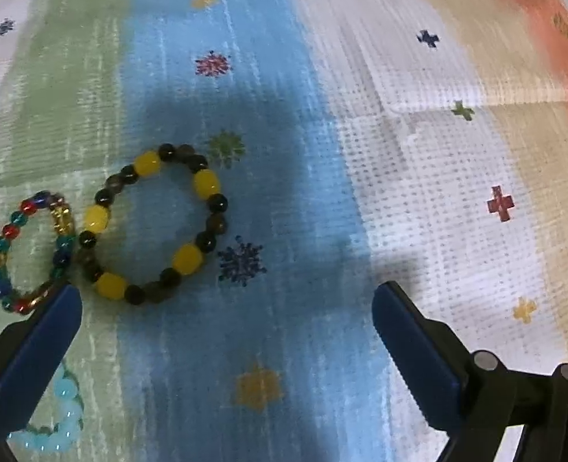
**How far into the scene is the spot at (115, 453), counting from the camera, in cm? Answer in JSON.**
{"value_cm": 13.3}

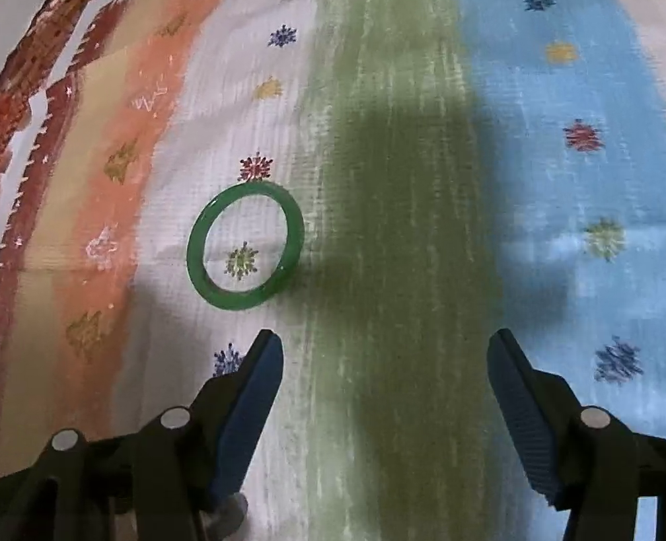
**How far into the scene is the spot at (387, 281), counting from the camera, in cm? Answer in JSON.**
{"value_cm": 19.4}

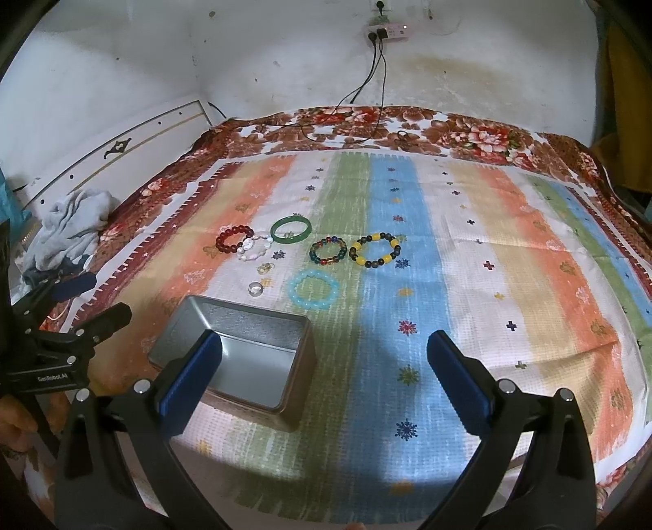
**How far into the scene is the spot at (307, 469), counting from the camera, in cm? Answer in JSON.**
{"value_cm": 16.7}

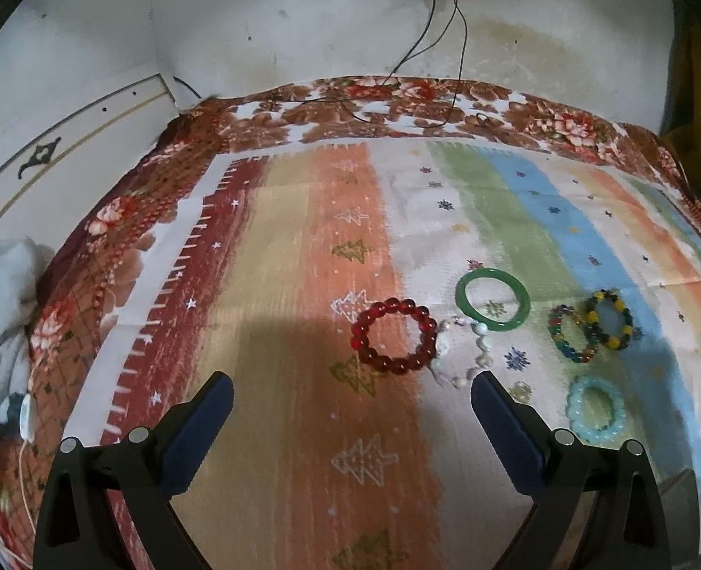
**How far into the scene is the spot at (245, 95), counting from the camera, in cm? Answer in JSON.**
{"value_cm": 80.0}

